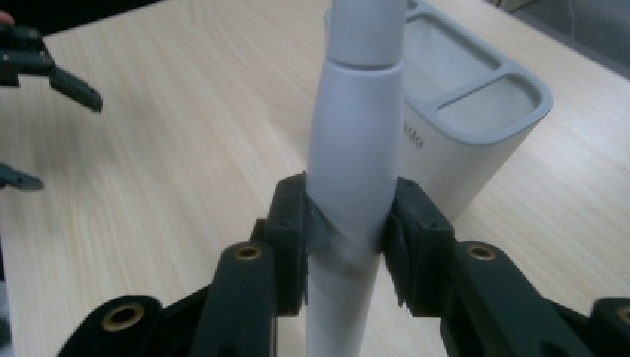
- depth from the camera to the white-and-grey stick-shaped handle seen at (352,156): 7.8 centimetres
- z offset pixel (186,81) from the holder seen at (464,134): 19.4 centimetres
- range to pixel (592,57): 128.6 centimetres
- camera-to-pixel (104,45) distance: 39.3 centimetres
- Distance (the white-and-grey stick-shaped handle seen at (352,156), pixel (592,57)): 170.6 centimetres
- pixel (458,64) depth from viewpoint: 22.6 centimetres
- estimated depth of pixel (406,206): 8.4 centimetres
